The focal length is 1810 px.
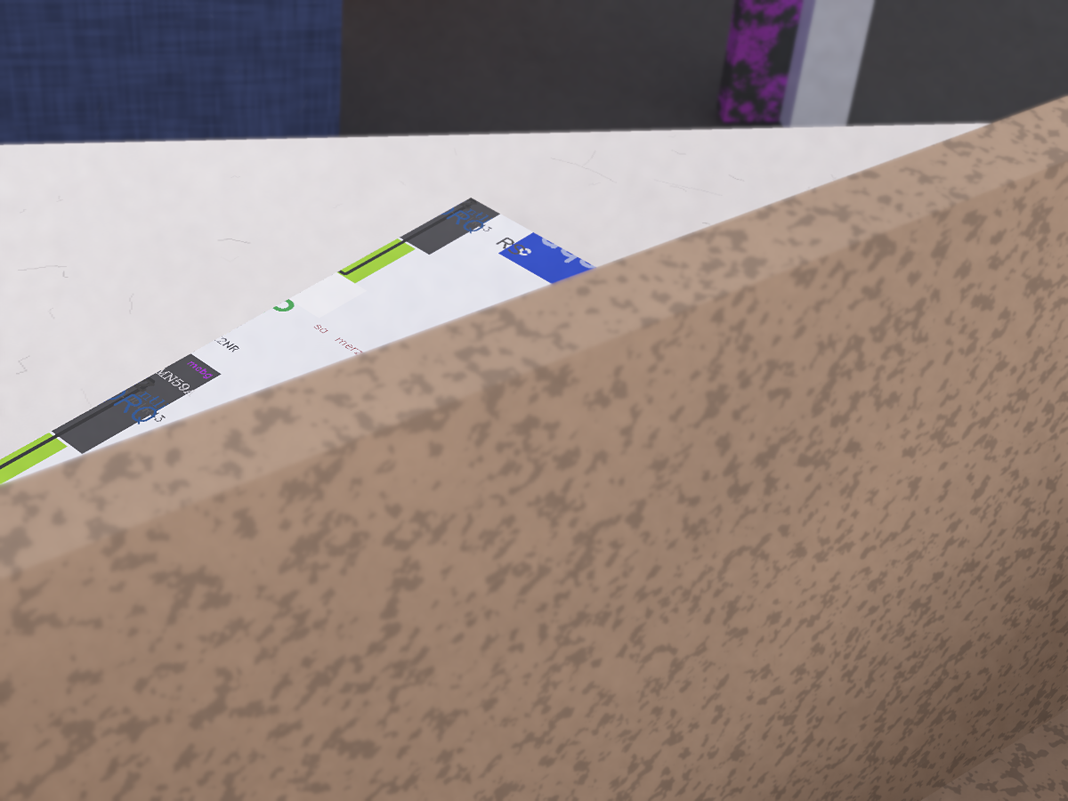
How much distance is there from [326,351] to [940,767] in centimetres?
18.9

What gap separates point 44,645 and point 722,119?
6.125ft

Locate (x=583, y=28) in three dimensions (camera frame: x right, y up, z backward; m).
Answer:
(0.059, 0.442, -2.149)

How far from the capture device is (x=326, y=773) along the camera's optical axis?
24.2 cm

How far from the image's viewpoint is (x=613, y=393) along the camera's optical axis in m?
0.233

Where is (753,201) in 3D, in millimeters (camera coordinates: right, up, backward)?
(69, 62, -567)

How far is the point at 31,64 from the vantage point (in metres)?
1.454

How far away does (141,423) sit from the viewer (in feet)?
1.458

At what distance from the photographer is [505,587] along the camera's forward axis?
24.3 centimetres

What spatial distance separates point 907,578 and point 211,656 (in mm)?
148

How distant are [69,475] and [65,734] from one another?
0.031 metres

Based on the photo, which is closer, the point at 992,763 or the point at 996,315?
the point at 996,315

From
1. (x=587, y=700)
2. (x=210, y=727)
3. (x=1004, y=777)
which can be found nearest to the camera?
(x=210, y=727)

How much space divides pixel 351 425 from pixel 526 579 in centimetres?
4.7

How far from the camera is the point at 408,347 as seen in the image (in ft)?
0.725

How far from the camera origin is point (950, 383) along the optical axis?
28.7cm

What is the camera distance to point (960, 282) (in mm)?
271

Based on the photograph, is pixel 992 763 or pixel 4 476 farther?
pixel 4 476

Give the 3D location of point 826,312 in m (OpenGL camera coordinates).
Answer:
(0.041, 0.012, -0.253)

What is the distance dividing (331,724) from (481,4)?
200.4cm

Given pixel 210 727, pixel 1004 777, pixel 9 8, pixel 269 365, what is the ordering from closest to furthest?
pixel 210 727 < pixel 1004 777 < pixel 269 365 < pixel 9 8

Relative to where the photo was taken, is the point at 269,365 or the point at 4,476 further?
the point at 269,365

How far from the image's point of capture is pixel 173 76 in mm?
1484
